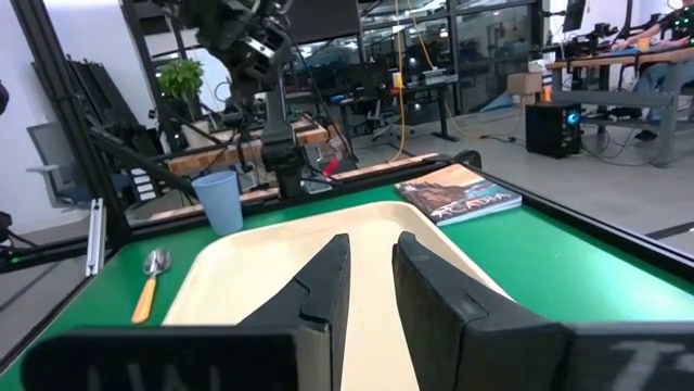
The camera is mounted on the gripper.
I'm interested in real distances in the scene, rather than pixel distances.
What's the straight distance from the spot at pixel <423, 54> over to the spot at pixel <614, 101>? A string stretched from the spot at pixel <423, 54> to the spot at pixel <614, 101> would measure 2.49 metres.
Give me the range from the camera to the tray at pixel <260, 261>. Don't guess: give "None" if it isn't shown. The tray at pixel <260, 261> is at a depth of 0.53 metres.
